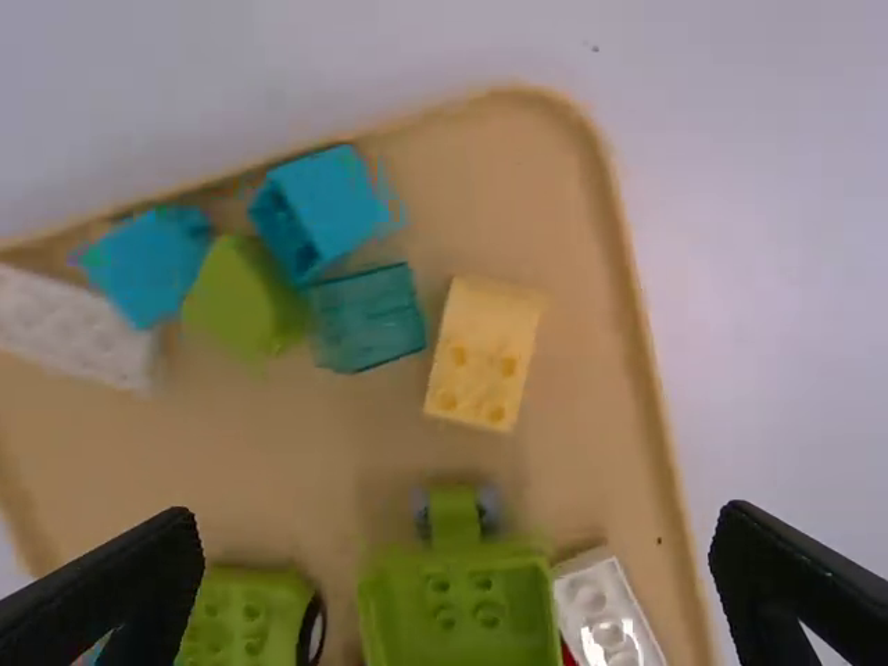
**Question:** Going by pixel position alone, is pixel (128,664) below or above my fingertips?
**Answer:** below

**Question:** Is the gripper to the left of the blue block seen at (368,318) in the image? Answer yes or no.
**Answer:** no

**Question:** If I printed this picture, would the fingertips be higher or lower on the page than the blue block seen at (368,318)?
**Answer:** lower

